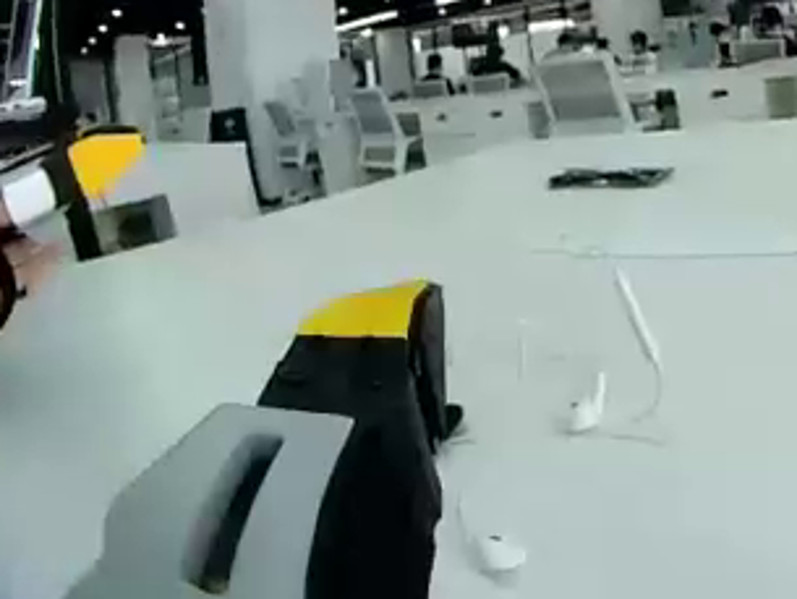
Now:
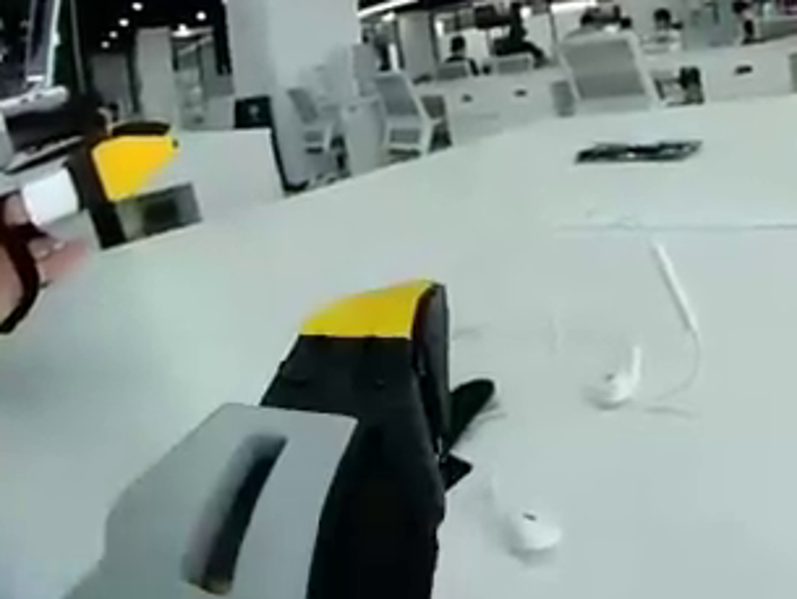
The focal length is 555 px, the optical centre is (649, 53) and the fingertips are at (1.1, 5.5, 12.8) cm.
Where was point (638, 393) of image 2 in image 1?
[603, 421]
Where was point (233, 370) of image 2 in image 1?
[214, 383]
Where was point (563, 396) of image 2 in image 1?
[530, 422]
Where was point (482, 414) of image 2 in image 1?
[451, 439]
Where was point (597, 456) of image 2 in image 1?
[567, 479]
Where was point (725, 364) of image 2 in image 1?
[694, 391]
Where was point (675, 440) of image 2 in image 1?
[646, 463]
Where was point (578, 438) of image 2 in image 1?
[547, 462]
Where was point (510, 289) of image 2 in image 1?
[485, 310]
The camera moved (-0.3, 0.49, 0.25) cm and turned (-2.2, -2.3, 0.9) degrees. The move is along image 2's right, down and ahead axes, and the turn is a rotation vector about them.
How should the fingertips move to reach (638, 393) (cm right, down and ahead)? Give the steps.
Match in image 1: (603, 421)
Lens distortion: too large to triangulate
Estimated depth ≈ 19.4 cm
Right of the camera ≈ -0.4 cm
Down from the camera ≈ 13.8 cm
From the fingertips = (right, down, depth) - fingertips = (-0.4, 13.8, 19.4) - (1.1, 5.5, 12.8) = (-1.5, 8.3, 6.6) cm
Between the fingers? no
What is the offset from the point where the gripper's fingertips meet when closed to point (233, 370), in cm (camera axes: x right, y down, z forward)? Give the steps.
Match in image 1: (214, 383)
Lens distortion: too large to triangulate
Estimated depth ≈ 19.1 cm
Right of the camera ≈ -21.7 cm
Down from the camera ≈ 16.5 cm
From the fingertips = (right, down, depth) - fingertips = (-21.7, 16.5, 19.1) - (1.1, 5.5, 12.8) = (-22.8, 11.0, 6.3) cm
Between the fingers? no
